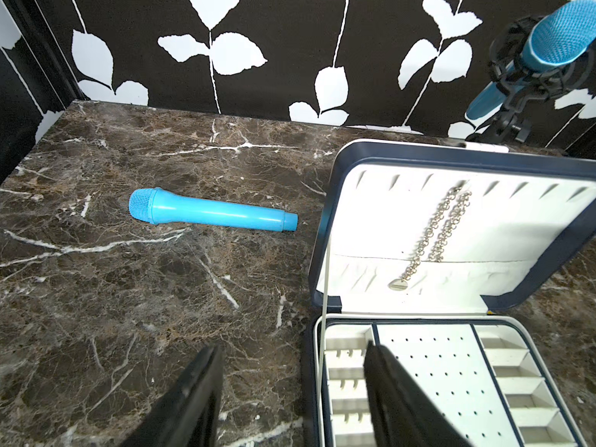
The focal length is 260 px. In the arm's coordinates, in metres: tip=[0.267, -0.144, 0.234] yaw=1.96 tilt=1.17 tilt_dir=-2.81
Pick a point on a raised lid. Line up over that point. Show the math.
Raised lid: pixel (489, 165)
Where the gripper would land: (262, 409)
Offset right in the picture ≈ 0.145 m
Offset up in the picture ≈ 0.121 m
Picture right, in the arm's axes = (cos(yaw), sin(yaw)) = (cos(1.96), sin(1.96)) = (-0.379, 0.925)
Picture up, in the arm's axes = (-sin(yaw), cos(yaw)) = (-0.925, -0.379)
Move = offset right * picture right + offset up * picture up = 0.145 * (-0.379, 0.925) + 0.121 * (-0.925, -0.379) = (-0.167, 0.088) m
New position = tip + move = (0.267, -0.144) + (-0.167, 0.088) = (0.100, -0.056) m
Length of the move = sqrt((-0.167)^2 + 0.088^2) = 0.189 m
Lined up to begin with (within 0.02 m)? 0.189 >= 0.02, so no
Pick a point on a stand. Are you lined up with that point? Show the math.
Stand: pixel (507, 107)
Where the gripper would land: (262, 409)
Offset right in the picture ≈ 0.243 m
Offset up in the picture ≈ 0.244 m
Picture right, in the arm's axes = (cos(yaw), sin(yaw)) = (cos(1.96), sin(1.96)) = (-0.379, 0.925)
Picture up, in the arm's axes = (-sin(yaw), cos(yaw)) = (-0.925, -0.379)
Move = offset right * picture right + offset up * picture up = 0.243 * (-0.379, 0.925) + 0.244 * (-0.925, -0.379) = (-0.318, 0.132) m
New position = tip + move = (0.267, -0.144) + (-0.318, 0.132) = (-0.051, -0.012) m
Length of the move = sqrt((-0.318)^2 + 0.132^2) = 0.344 m
Lined up (within 0.02 m)? 0.344 >= 0.02, so no
